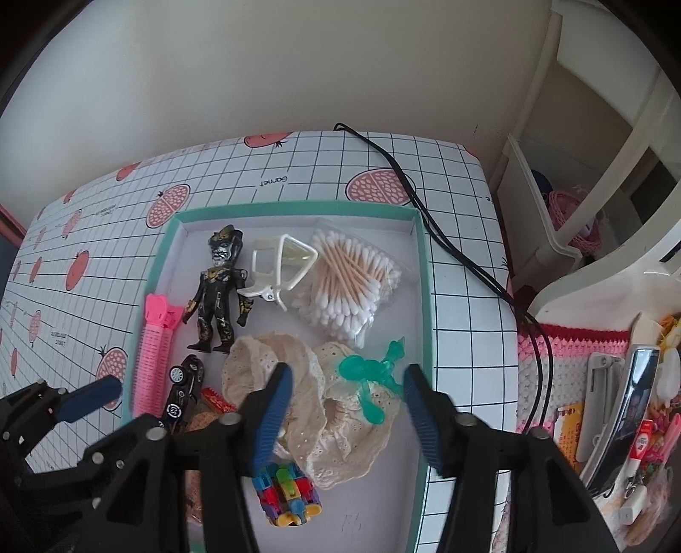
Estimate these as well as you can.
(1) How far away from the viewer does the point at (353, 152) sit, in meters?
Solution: 0.266m.
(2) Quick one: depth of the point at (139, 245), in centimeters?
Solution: 23.4cm.
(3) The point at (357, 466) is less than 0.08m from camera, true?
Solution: No.
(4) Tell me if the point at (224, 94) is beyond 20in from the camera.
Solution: No.
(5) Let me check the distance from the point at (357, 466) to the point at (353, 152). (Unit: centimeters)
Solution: 30.1cm.
